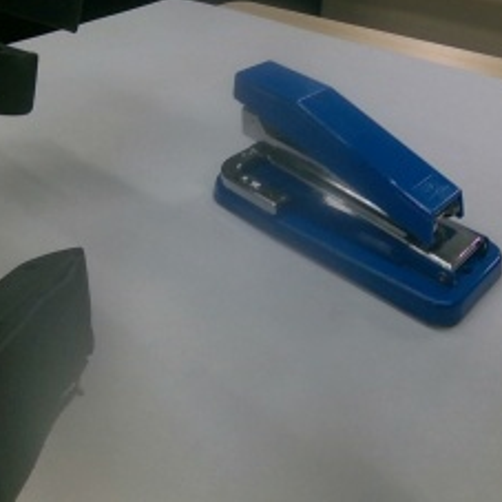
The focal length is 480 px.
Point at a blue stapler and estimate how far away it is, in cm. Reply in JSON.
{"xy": [330, 186], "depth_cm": 20.5}
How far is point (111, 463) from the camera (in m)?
0.144
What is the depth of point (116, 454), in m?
0.146
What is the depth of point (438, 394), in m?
0.155
